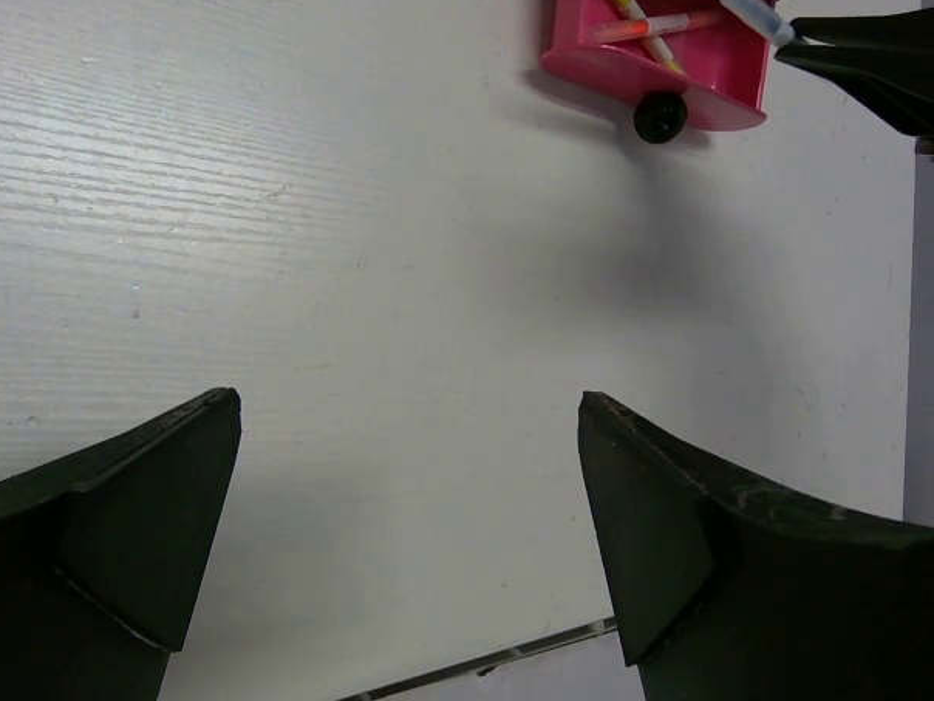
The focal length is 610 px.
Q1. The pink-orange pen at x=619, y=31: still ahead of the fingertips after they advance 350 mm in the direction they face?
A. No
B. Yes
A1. A

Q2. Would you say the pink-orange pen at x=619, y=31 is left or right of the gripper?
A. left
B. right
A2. B

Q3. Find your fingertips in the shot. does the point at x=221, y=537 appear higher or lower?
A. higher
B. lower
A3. B

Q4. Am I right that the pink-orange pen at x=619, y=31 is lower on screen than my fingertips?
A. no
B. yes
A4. A

